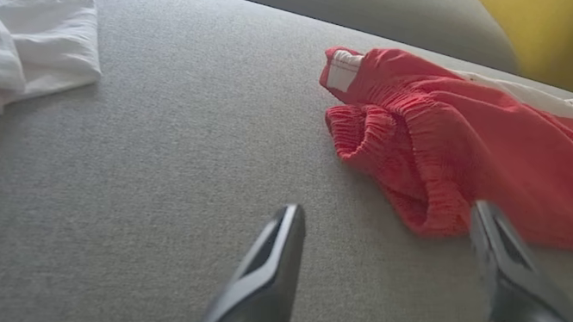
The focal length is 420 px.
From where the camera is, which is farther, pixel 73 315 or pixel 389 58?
pixel 389 58

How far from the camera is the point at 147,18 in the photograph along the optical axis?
1.036 ft

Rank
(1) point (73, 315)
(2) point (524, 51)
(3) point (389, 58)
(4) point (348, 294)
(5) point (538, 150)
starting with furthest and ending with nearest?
(2) point (524, 51) → (3) point (389, 58) → (5) point (538, 150) → (4) point (348, 294) → (1) point (73, 315)

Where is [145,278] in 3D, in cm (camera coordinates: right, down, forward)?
(-5.2, 4.5, 17.3)

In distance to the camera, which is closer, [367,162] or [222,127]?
[367,162]

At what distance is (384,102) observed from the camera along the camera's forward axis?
9.03 inches

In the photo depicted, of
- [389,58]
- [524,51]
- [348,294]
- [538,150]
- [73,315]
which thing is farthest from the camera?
[524,51]

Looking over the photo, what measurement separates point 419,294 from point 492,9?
813mm

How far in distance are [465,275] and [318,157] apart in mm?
102

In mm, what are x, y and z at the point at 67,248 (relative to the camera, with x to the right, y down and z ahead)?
(-80, 33, 177)

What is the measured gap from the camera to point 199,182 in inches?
8.31

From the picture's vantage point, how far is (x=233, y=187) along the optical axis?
213mm

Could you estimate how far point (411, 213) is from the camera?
0.210m

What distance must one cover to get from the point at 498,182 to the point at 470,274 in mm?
50

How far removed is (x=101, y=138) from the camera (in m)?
0.220

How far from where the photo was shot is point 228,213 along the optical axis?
0.201 m

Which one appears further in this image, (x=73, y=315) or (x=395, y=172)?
(x=395, y=172)

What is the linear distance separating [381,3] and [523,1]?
1.112 ft

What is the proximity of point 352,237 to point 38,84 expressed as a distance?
0.170 m

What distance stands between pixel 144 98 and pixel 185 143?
40mm

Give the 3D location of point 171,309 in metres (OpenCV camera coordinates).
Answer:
(-0.041, 0.055, 0.167)

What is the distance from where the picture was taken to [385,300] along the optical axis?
0.598 feet

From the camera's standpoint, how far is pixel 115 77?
25.7cm
